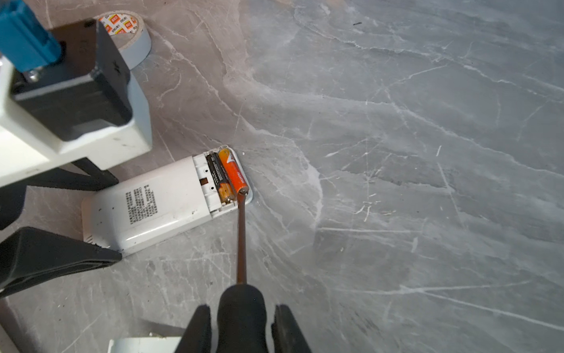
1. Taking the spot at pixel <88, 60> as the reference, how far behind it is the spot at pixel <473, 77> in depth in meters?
Subtracting the depth of the spot at pixel <88, 60> from that of the spot at pixel <473, 77> gives 0.209 m.
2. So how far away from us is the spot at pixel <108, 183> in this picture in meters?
As far as I can tell, the spot at pixel <108, 183> is 0.193 m from the camera.
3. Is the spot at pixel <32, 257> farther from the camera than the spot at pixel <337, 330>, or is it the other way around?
Between the spot at pixel <32, 257> and the spot at pixel <337, 330>, the one lying at greater depth is the spot at pixel <337, 330>.
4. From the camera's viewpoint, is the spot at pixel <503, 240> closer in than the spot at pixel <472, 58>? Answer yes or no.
Yes
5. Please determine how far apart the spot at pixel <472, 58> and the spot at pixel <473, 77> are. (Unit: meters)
The vector from the spot at pixel <472, 58> to the spot at pixel <473, 77> has a length of 0.028 m.
